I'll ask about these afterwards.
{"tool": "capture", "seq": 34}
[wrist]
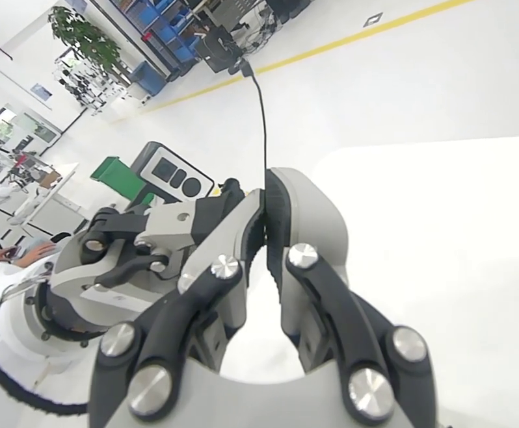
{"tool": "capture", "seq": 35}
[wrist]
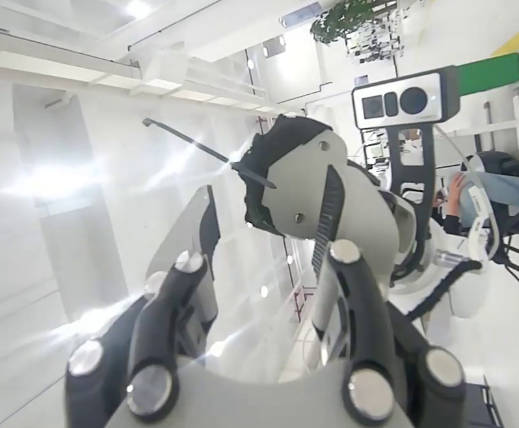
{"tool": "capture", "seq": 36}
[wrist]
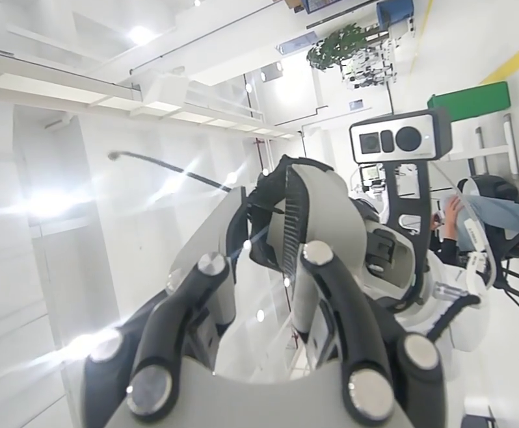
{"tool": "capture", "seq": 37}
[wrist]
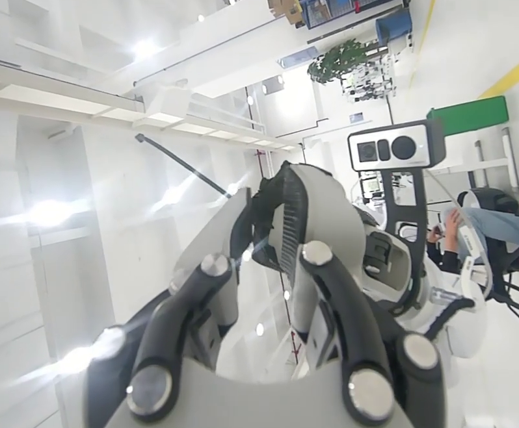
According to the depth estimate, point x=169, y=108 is 5.19 m from the camera.
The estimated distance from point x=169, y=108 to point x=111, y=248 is 2.63 m.
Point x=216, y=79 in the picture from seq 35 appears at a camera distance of 6.24 m.
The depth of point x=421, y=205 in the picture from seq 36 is 0.23 m.
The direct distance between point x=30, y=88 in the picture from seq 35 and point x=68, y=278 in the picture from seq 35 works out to 2.61 m.
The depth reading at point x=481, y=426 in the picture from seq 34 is 0.22 m.
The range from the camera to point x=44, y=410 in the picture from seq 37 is 3.85 m.
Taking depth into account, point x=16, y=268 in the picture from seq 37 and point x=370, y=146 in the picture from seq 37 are 4.67 m apart.
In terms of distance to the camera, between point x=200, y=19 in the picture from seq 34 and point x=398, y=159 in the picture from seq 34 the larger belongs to point x=200, y=19 in the picture from seq 34.
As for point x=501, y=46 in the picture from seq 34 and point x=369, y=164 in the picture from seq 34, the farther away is point x=501, y=46 in the picture from seq 34.
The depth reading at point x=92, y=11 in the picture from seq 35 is 4.07 m.
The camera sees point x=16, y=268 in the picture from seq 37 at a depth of 3.68 m.
